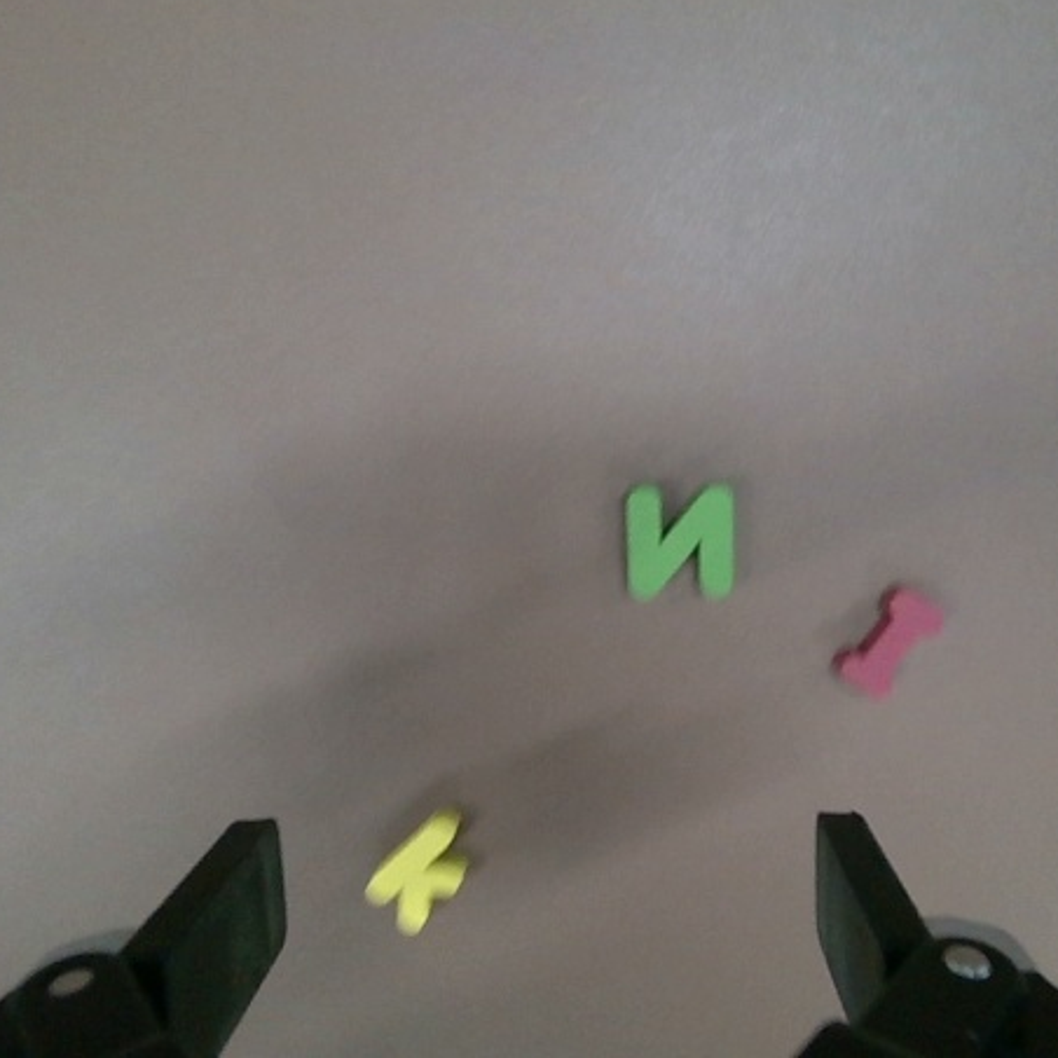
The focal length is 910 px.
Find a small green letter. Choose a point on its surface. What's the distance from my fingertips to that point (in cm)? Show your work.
Where the fingertips would meet: pixel (551, 829), depth ≈ 16.4 cm
Small green letter: pixel (703, 532), depth ≈ 25.7 cm
Ahead = object depth - fingertip depth = 25.7 - 16.4 = 9.3 cm
Right of the fingertips ≈ 3.7 cm
Down from the fingertips ≈ -5.1 cm
Total distance = √(ahead² + right² + down²) = √(9.3² + 3.7² + (-5.1)²) = 11.2 cm
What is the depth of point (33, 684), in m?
0.27
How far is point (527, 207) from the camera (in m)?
0.25
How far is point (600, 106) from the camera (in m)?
0.24
